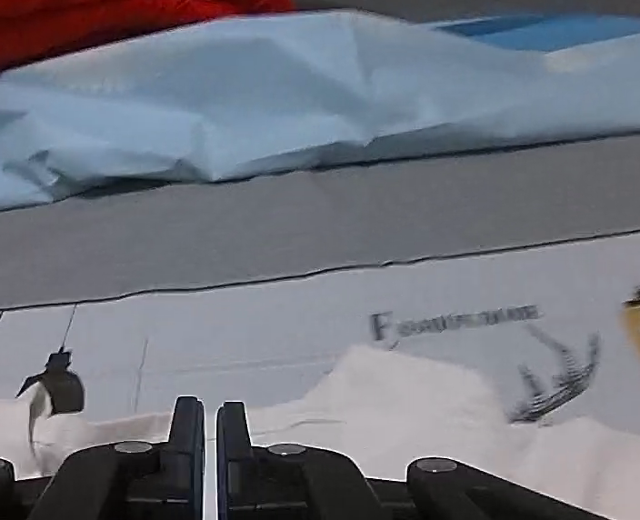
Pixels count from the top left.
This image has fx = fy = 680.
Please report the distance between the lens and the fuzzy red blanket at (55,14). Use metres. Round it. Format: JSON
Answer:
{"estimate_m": 0.64}
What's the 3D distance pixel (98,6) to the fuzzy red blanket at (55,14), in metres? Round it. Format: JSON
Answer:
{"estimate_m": 0.05}
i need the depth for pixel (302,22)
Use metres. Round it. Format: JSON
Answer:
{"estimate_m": 0.65}
